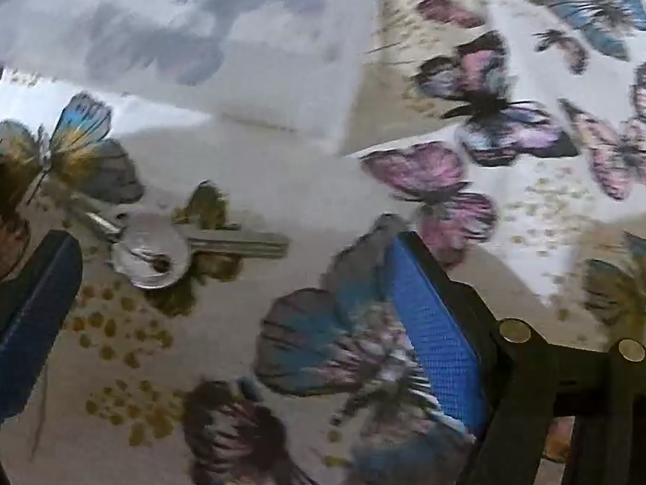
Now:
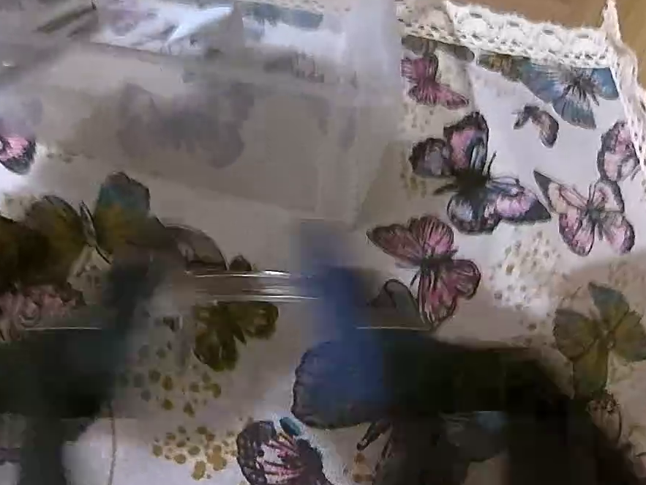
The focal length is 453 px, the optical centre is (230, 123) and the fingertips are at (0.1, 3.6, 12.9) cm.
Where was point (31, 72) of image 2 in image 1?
[7, 0]
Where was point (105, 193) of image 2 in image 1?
[66, 116]
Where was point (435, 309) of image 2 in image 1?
[442, 252]
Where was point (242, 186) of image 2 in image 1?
[217, 104]
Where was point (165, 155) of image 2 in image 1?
[136, 75]
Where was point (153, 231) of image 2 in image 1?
[111, 155]
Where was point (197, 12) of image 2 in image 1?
out of view
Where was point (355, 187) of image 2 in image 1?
[346, 103]
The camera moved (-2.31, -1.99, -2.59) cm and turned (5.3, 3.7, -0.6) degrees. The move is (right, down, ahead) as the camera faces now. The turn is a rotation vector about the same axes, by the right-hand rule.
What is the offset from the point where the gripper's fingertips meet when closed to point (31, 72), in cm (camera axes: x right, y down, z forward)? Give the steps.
In image 1: (7, 0)
Lens distortion: too large to triangulate
Depth: about 18.3 cm
Right of the camera: about -8.7 cm
Down from the camera: about -2.2 cm
From the fingertips = (right, down, depth) - fingertips = (-8.7, -2.2, 18.3) - (0.1, 3.6, 12.9) = (-8.8, -5.8, 5.4) cm
Between the fingers? no
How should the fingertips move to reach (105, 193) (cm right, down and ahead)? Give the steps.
In image 1: (66, 116)
Lens distortion: small
Without the rotation = (66, 116) rotated by (-5.3, -3.7, 0.6) degrees = (31, 156)
Parallax in x = 31 - 105 = -74 px
Pixels from centre = 31 - 230 = -199 px
Depth = (focal length * move right - pixels from centre * move ahead) / parallax = (453 * (-2.31) - (-199) * (-2.59)) / (-74) = (-1046.43 - 515.41) / (-74) = -1561.84 / (-74) = 21.1 cm
Right of the camera: about -6.0 cm
Down from the camera: about 3.4 cm
From the fingertips = (right, down, depth) - fingertips = (-6.0, 3.4, 21.1) - (0.1, 3.6, 12.9) = (-6.1, -0.2, 8.2) cm
Between the fingers? no
